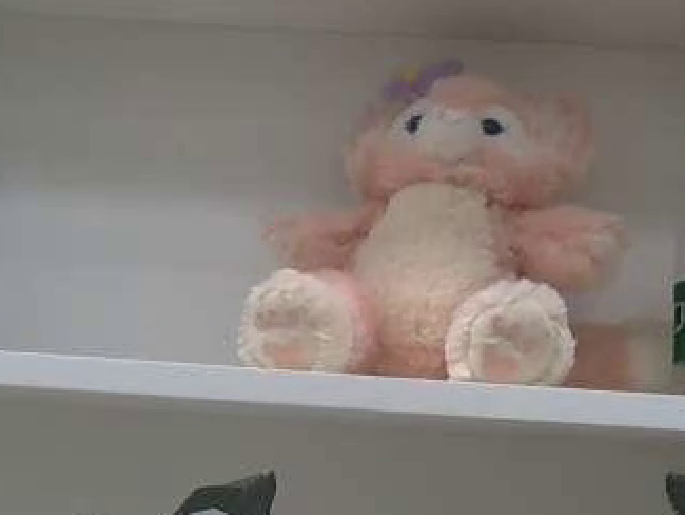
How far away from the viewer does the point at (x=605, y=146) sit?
Around 689 millimeters.
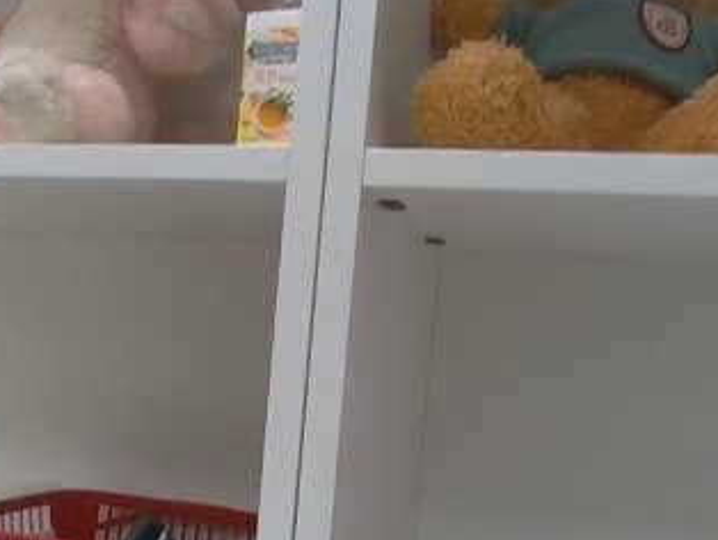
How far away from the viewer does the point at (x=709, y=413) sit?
Around 615 millimeters.
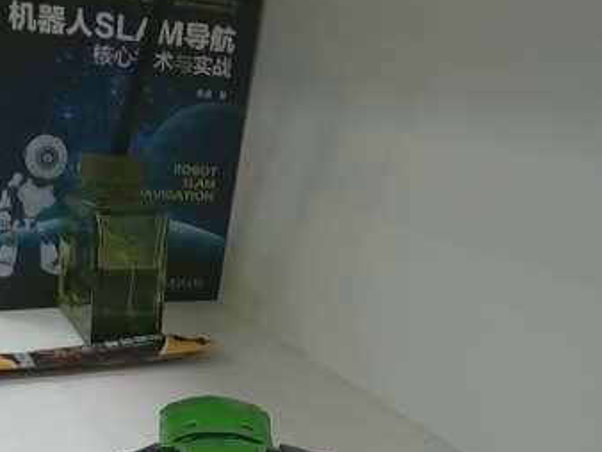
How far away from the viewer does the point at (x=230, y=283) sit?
Around 528 millimeters.
